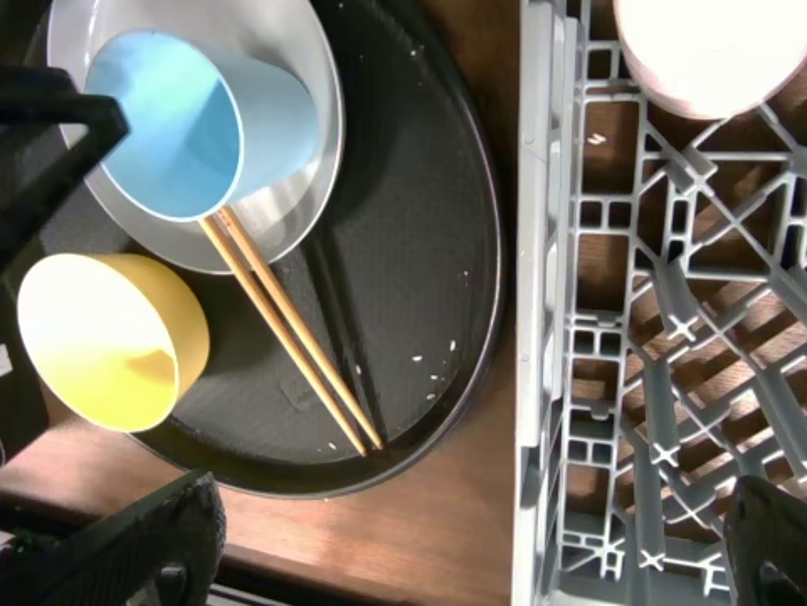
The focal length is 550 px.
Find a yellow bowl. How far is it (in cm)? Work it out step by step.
Position in the image: (113, 329)
Edge pixels: (24, 343), (207, 343)
Size in pixels = 207 - 24 = 183 px
Physical size: about 12.1 cm
Distance = focal length * physical size / size in pixels = 550 * 12.1 / 183 = 36.4 cm
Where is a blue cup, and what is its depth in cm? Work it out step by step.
Position in the image: (241, 128)
Edge pixels: (171, 218), (218, 50)
Size in pixels = sqrt((218 - 171)^2 + (218 - 50)^2) = 174 px
Physical size: about 7.5 cm
Distance = focal length * physical size / size in pixels = 550 * 7.5 / 174 = 23.7 cm
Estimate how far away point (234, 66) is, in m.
0.227
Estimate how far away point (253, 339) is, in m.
0.364
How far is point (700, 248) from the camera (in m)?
0.261
